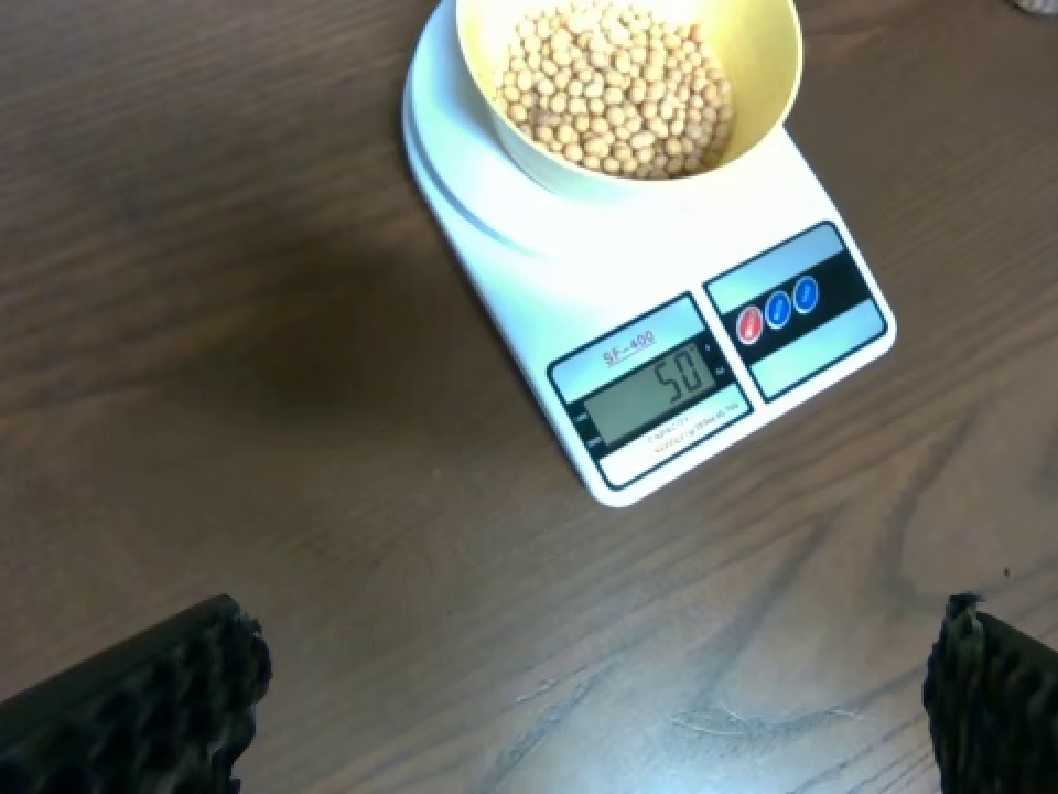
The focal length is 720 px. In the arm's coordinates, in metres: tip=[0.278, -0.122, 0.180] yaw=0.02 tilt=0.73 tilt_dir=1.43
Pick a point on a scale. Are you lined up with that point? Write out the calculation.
Scale: at (691, 312)
Spot straight below the gripper: (531, 609)
Gap right in the picture ≈ 0.058 m
Gap up in the picture ≈ 0.115 m
Picture right, in the arm's axes = (cos(yaw), sin(yaw)) = (cos(0.02), sin(0.02)) = (1.000, 0.020)
Picture up, in the arm's axes = (-sin(yaw), cos(yaw)) = (-0.020, 1.000)
Move = gap right × picture right + gap up × picture up = 0.058 × (1.000, 0.020) + 0.115 × (-0.020, 1.000) = (0.056, 0.116) m
Goal = tip + move = (0.278, -0.122) + (0.056, 0.116) = (0.334, -0.006) m
Length of the move = √(0.056² + 0.116²) = 0.129 m
Lined up (within 0.02 m)? 0.129 ≥ 0.02, so no
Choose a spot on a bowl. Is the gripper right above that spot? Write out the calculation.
Bowl: at (768, 78)
Spot straight below the gripper: (531, 609)
Gap right in the picture ≈ 0.078 m
Gap up in the picture ≈ 0.190 m
Picture right, in the arm's axes = (cos(yaw), sin(yaw)) = (cos(0.02), sin(0.02)) = (1.000, 0.020)
Picture up, in the arm's axes = (-sin(yaw), cos(yaw)) = (-0.020, 1.000)
Move = gap right × picture right + gap up × picture up = 0.078 × (1.000, 0.020) + 0.190 × (-0.020, 1.000) = (0.074, 0.192) m
Goal = tip + move = (0.278, -0.122) + (0.074, 0.192) = (0.352, 0.070) m
Length of the move = √(0.074² + 0.192²) = 0.206 m
Lined up (within 0.02 m)? 0.206 ≥ 0.02, so no
